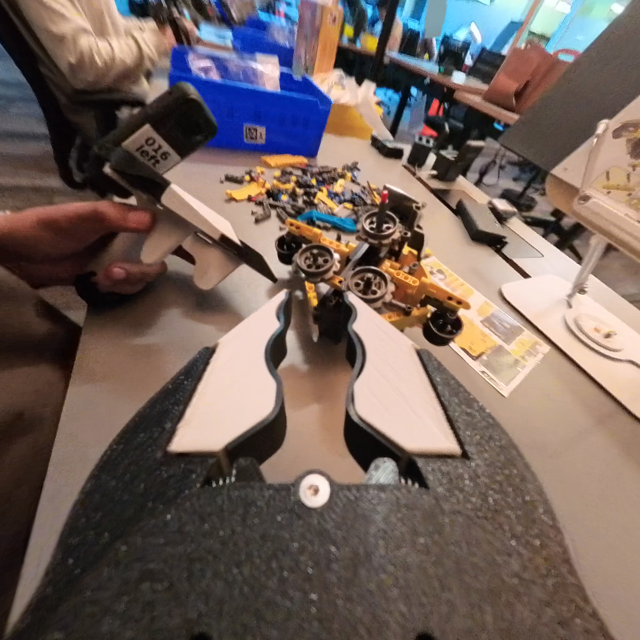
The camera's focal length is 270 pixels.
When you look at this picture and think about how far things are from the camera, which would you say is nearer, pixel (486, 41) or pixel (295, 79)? pixel (295, 79)
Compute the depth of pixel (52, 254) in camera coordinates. about 21.3 cm
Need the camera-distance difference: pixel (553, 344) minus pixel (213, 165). about -12.5 cm
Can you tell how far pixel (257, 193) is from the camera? about 42.7 cm
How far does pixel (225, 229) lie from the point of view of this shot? about 18.1 cm
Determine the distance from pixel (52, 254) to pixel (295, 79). about 66.7 cm
